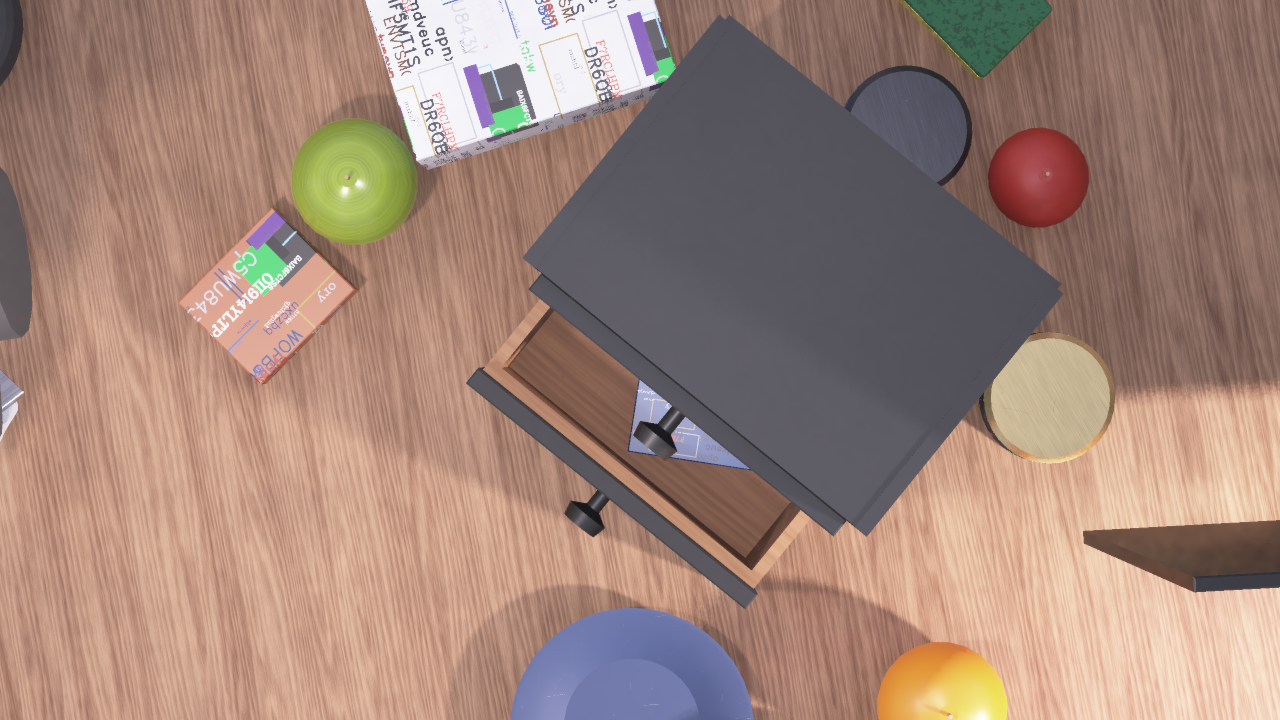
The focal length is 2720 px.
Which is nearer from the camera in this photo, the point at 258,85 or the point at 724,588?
the point at 724,588

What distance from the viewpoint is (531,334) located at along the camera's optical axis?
172.8cm

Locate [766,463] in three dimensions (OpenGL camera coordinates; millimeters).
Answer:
(70, -58, -1515)

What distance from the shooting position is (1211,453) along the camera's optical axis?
5.882ft

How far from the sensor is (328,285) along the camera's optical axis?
69.47 inches

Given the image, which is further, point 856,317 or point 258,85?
point 258,85

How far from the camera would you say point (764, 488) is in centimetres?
178.1

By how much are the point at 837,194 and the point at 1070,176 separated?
0.938 feet

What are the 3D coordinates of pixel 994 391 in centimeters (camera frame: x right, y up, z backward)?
(22.9, -2.0, -175.7)

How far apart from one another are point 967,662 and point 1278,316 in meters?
0.312

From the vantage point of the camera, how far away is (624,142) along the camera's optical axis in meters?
1.503

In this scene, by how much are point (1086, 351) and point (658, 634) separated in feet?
1.093

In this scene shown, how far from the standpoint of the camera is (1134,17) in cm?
179.1

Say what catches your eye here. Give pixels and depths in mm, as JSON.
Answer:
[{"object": "box", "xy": [268, 296], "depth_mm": 1765}]

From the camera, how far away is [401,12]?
1701 mm

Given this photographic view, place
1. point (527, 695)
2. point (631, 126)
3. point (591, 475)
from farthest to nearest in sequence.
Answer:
1. point (527, 695)
2. point (591, 475)
3. point (631, 126)

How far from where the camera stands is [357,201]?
1719mm

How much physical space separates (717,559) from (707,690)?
14.0 cm
